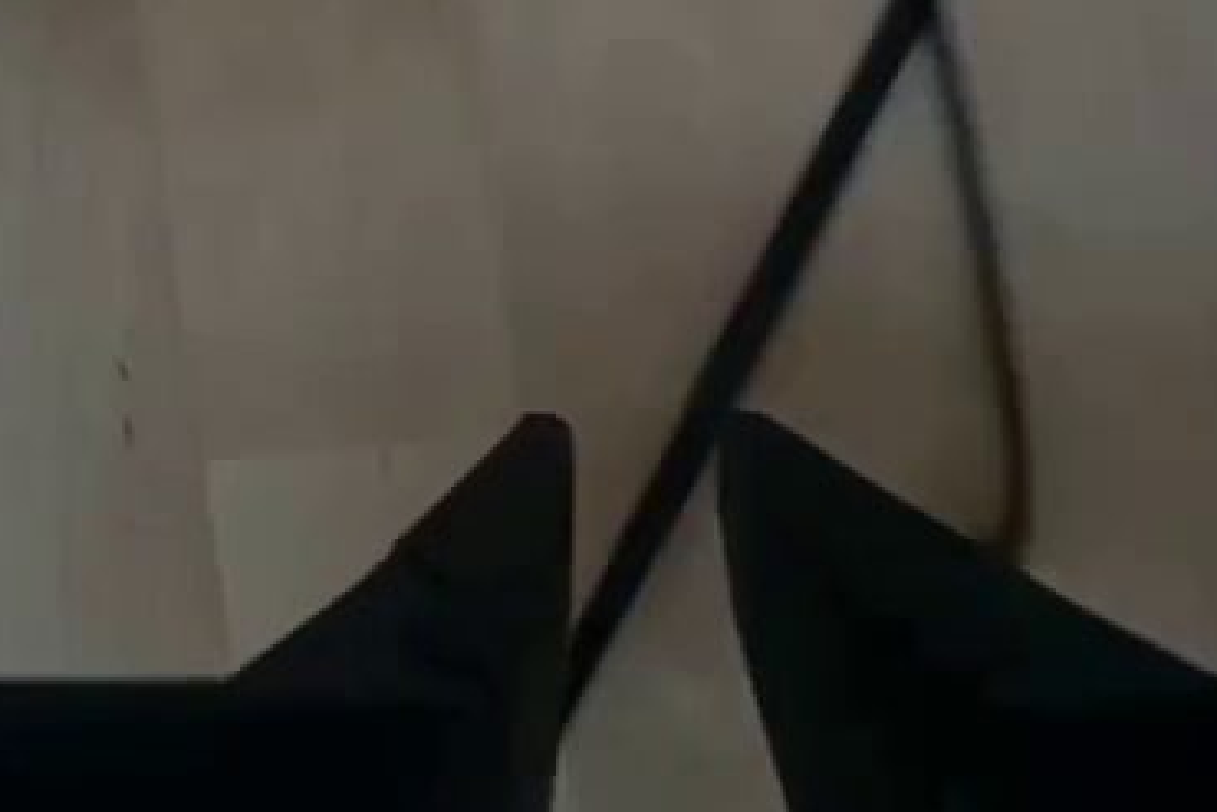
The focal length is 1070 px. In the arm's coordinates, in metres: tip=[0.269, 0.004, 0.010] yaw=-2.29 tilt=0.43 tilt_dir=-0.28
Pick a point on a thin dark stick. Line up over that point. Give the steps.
Thin dark stick: pixel (909, 11)
Going straight down, the gripper lands at: (676, 439)
Gap right in the picture ≈ 0.027 m
Gap up in the picture ≈ 0.049 m
Picture right, in the arm's axes = (cos(yaw), sin(yaw)) = (cos(-2.29), sin(-2.29)) = (-0.659, -0.752)
Picture up, in the arm's axes = (-sin(yaw), cos(yaw)) = (0.752, -0.659)
Move = gap right * picture right + gap up * picture up = 0.027 * (-0.659, -0.752) + 0.049 * (0.752, -0.659) = (0.019, -0.053) m
Goal = tip + move = (0.269, 0.004) + (0.019, -0.053) = (0.288, -0.049) m
Length of the move = sqrt(0.019^2 + (-0.053)^2) = 0.056 m
Already lined up (within 0.02 m)? 0.056 >= 0.02, so no
